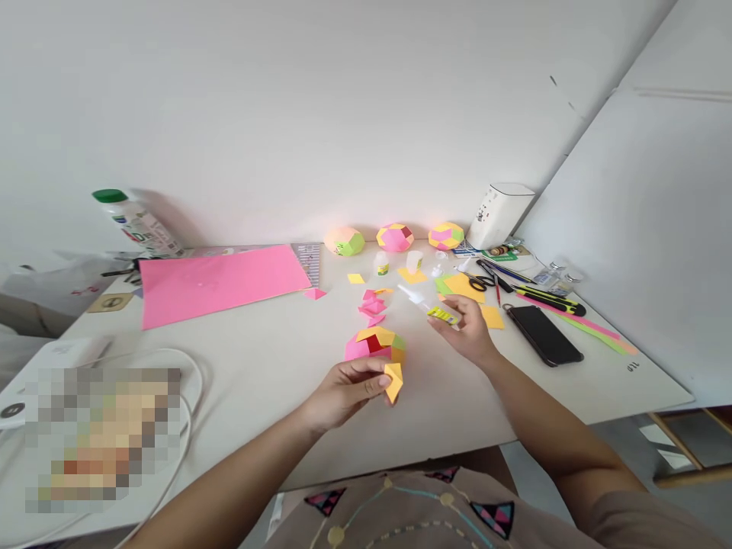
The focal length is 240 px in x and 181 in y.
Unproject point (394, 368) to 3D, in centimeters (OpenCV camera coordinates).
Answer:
(3.2, 13.5, 26.0)

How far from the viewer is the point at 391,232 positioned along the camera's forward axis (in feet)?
1.945

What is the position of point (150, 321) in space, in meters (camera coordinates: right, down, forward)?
(-0.384, 0.114, 0.492)

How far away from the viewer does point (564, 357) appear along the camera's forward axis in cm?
38.1

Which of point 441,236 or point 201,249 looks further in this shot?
point 201,249

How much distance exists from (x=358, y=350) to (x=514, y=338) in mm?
295

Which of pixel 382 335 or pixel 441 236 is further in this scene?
pixel 441 236

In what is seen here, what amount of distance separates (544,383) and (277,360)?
42.8 cm

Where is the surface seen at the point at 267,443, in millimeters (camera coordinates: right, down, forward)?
(-103, 237, 269)

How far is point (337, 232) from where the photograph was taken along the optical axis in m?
0.590

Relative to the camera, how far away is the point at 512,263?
23.99 inches

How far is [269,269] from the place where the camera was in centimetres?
58.5

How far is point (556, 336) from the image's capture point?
41.4 centimetres

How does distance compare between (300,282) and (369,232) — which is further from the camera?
(369,232)

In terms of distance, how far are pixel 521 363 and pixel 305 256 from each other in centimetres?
54.8

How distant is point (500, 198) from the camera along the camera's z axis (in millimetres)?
517

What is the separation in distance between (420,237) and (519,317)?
36.9 centimetres

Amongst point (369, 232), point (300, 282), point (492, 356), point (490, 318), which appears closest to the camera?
point (492, 356)

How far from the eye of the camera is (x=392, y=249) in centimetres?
62.0

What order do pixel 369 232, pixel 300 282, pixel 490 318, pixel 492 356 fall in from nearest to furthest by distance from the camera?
1. pixel 492 356
2. pixel 490 318
3. pixel 300 282
4. pixel 369 232

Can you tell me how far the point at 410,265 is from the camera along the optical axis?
56.7cm

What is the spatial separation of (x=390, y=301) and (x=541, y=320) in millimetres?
309

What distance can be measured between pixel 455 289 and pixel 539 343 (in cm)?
20.9
